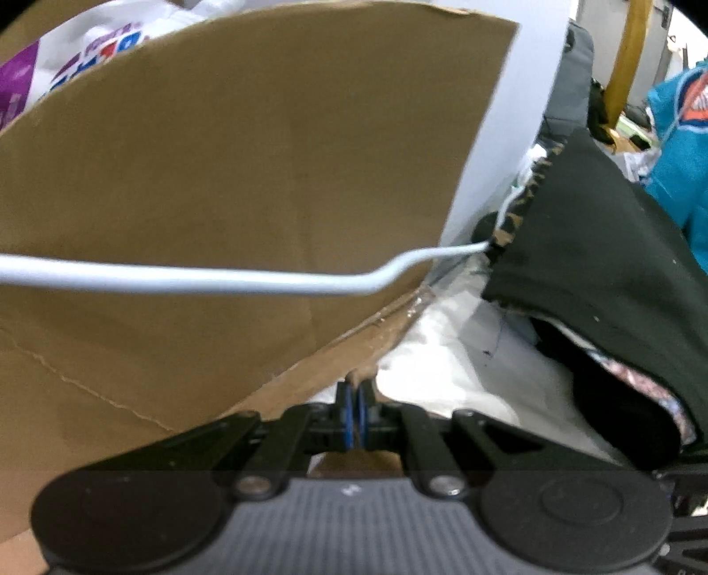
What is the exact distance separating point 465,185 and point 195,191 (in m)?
0.186

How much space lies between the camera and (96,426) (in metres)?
0.132

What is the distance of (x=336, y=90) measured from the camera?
0.093 metres

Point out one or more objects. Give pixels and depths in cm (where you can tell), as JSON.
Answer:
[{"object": "garment", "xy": [361, 376]}, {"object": "tall cardboard panel", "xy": [221, 177], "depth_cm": 9.1}, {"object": "white cable", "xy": [199, 279]}, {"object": "teal jersey", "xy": [682, 146]}, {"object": "printed plastic bag", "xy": [80, 58]}]

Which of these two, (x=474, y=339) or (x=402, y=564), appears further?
(x=474, y=339)

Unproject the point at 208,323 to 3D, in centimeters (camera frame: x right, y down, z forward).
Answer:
(-6.4, 0.8, 13.7)

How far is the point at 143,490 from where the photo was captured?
4.7cm

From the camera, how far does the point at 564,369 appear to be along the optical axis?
0.198 metres

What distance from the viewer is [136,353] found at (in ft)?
0.395

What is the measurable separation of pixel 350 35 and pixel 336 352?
0.657 ft

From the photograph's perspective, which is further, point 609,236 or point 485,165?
point 485,165

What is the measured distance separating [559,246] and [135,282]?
0.686 feet

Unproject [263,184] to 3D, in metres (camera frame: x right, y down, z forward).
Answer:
(-0.029, -0.041, 0.102)

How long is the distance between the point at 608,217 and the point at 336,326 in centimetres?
20.8

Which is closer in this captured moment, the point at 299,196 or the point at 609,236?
the point at 299,196

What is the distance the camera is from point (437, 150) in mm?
145

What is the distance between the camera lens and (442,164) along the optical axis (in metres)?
0.156

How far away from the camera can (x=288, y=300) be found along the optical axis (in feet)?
0.540
